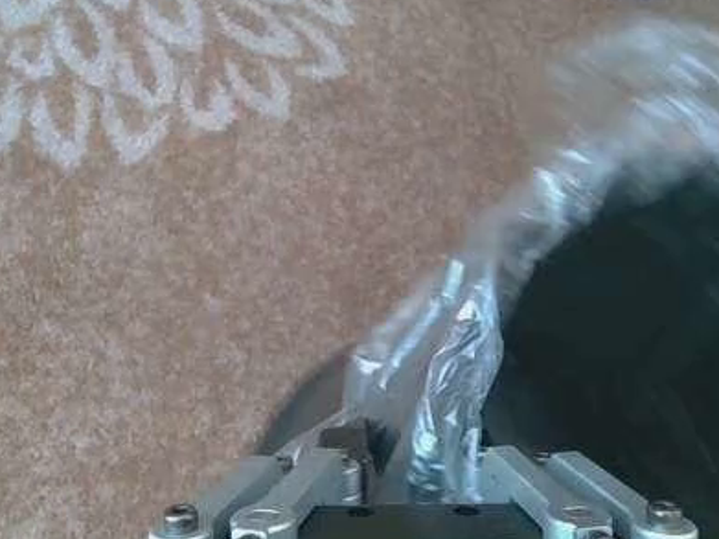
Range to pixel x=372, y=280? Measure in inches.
approx. 17.9 in
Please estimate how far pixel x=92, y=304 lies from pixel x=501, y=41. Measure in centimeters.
approx. 36.2 cm
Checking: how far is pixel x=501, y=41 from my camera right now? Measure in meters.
approx. 0.560 m
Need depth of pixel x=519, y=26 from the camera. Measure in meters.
approx. 0.572 m
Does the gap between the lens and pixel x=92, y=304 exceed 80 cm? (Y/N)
N
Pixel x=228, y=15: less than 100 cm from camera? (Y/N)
Y
